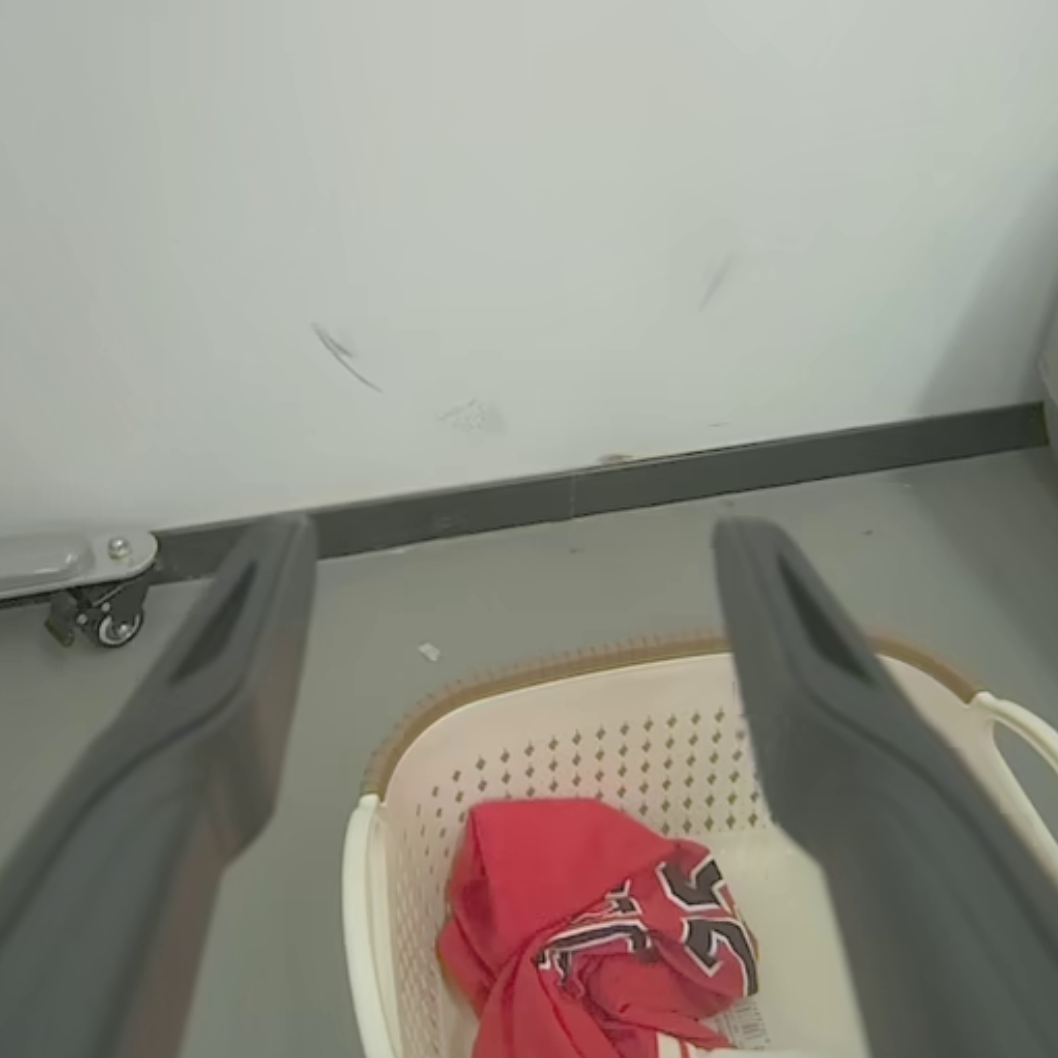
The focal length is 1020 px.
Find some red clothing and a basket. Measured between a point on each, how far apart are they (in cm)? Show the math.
Red clothing: at (595, 947), depth ≈ 44.7 cm
Basket: at (613, 725), depth ≈ 48.8 cm
Gap in the image plane ≈ 8.6 cm
Depth gap = 48.8 − 44.7 = 4.1 cm
Total distance = √(gap in the image plane² + depth gap²) = √(8.6² + 4.1²) = 9.5 cm
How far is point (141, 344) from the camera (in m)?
0.621
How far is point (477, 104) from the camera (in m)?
0.574
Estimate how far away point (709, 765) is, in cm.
51.6
